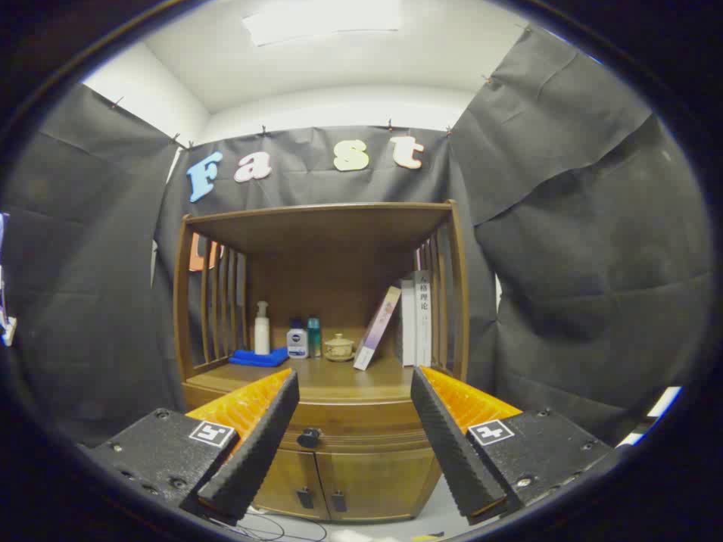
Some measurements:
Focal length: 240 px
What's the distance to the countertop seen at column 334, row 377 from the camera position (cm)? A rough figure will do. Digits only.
51

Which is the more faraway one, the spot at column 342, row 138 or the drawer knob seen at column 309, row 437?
spot at column 342, row 138

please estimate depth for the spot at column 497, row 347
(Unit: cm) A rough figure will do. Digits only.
93

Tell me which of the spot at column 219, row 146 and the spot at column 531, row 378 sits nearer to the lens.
spot at column 531, row 378

